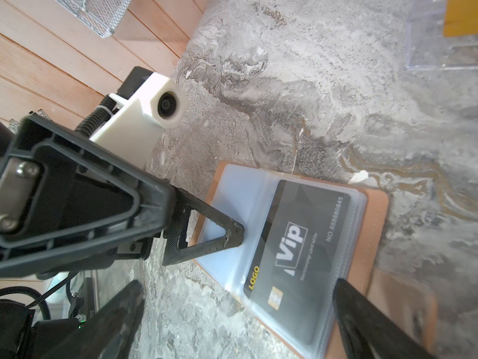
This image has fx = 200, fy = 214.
[INFO] axial distance tip to the black Vip card at pixel (295, 248): 3.9 centimeters
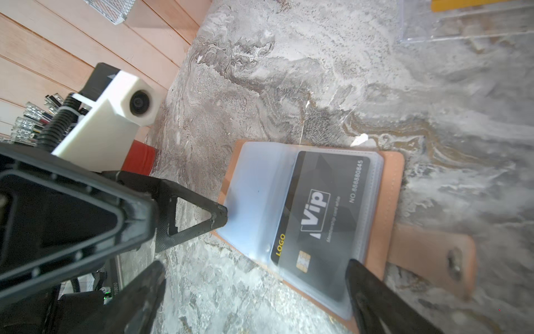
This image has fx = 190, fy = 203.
[INFO] axial distance tip to the black Vip card at pixel (320, 216): 4.1 centimeters
